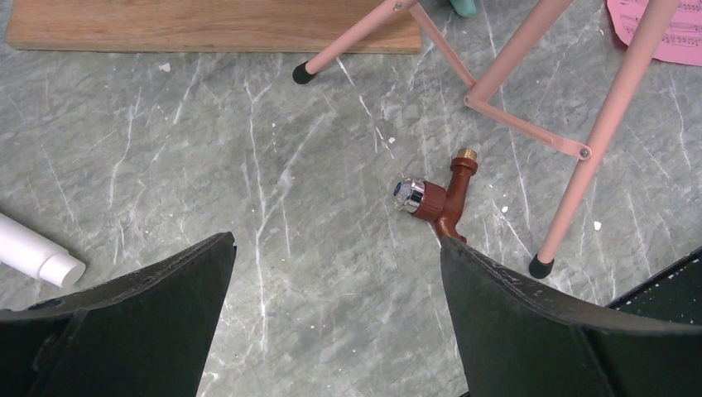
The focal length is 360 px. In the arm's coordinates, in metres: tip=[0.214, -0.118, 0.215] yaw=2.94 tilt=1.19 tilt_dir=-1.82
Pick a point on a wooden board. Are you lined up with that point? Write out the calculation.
Wooden board: at (69, 25)
Where the gripper would land, going straight down: (320, 282)
Offset right in the image ≈ -0.276 m
Offset up in the image ≈ 0.259 m
Image right, in the arm's axes = (cos(yaw), sin(yaw)) = (cos(2.94), sin(2.94)) = (-0.980, 0.200)
Image up, in the arm's axes = (-sin(yaw), cos(yaw)) = (-0.200, -0.980)
Move = offset right * image right + offset up * image up = -0.276 * (-0.980, 0.200) + 0.259 * (-0.200, -0.980) = (0.219, -0.309) m
New position = tip + move = (0.214, -0.118) + (0.219, -0.309) = (0.433, -0.427) m
Distance to move = sqrt(0.219^2 + (-0.309)^2) = 0.379 m
Lined up (within 0.02 m)? 0.379 >= 0.02, so no
